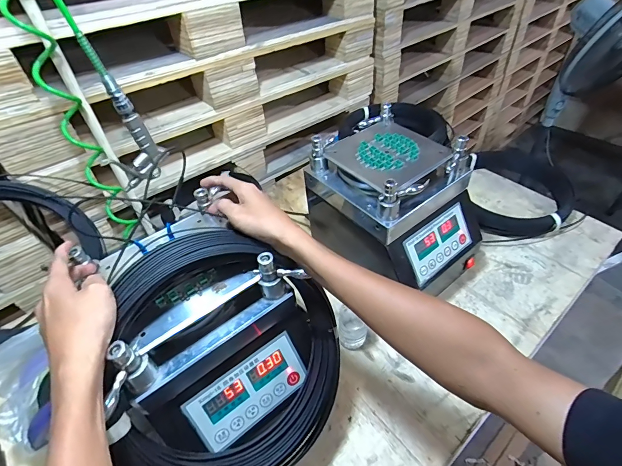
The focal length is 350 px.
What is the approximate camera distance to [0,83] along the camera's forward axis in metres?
0.65

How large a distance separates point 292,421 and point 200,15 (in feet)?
2.65

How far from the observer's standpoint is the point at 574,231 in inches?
30.64

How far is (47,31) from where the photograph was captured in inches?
23.79

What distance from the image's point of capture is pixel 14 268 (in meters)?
0.82

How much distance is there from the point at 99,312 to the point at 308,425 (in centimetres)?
28.7

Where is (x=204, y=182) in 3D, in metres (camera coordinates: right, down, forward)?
(-0.151, -0.072, 0.513)

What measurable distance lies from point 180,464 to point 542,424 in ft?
1.23

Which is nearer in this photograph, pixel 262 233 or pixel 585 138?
pixel 262 233

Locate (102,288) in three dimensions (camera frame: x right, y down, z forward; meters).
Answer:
(-0.215, 0.057, 0.377)

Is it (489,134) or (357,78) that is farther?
(489,134)

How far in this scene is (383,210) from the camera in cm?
53.5

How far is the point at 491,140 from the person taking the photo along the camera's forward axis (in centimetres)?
209.9

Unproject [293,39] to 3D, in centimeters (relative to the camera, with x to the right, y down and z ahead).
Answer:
(-4.7, -53.5, 97.4)

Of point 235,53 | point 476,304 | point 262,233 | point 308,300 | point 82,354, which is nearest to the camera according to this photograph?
point 82,354

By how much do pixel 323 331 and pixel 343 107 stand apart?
0.88 meters

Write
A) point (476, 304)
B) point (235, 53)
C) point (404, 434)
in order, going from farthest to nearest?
point (235, 53) > point (476, 304) > point (404, 434)

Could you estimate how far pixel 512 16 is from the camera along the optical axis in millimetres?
1518

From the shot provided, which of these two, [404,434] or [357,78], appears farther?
[357,78]

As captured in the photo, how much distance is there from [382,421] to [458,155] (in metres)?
0.45

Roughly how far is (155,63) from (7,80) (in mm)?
275

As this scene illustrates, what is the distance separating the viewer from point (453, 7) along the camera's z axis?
1.28 meters

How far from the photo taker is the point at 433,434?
1.756 feet
